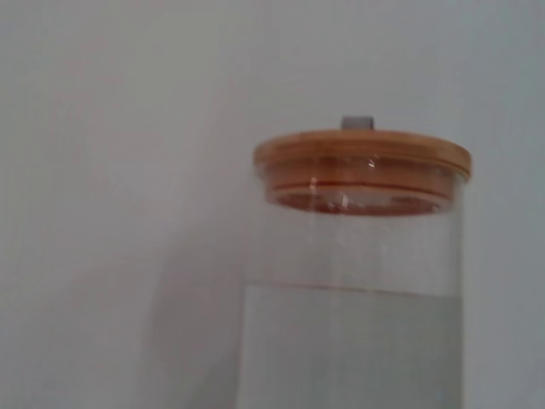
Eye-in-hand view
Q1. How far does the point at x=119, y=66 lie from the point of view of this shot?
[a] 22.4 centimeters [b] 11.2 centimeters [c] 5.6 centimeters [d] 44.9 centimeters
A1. d

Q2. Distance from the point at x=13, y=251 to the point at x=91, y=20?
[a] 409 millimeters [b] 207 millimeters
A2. b

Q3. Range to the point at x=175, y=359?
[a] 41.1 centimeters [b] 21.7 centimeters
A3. a

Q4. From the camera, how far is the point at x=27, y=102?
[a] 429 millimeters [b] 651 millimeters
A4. a

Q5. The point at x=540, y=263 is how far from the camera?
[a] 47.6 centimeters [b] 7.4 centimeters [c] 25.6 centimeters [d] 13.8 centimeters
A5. a

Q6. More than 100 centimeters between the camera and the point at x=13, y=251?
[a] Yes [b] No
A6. b

